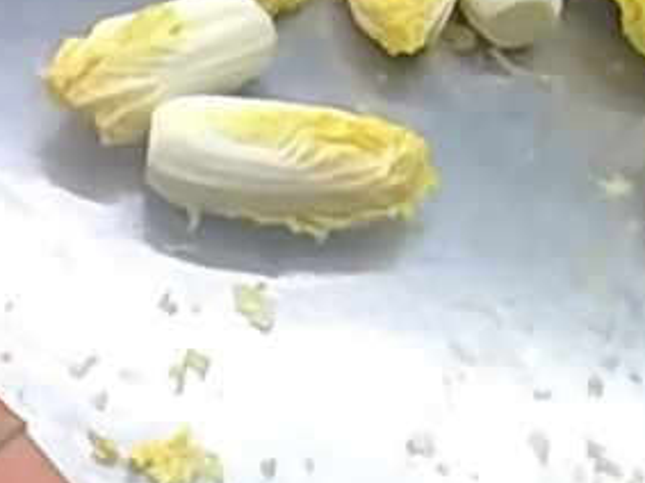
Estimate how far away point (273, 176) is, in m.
0.565
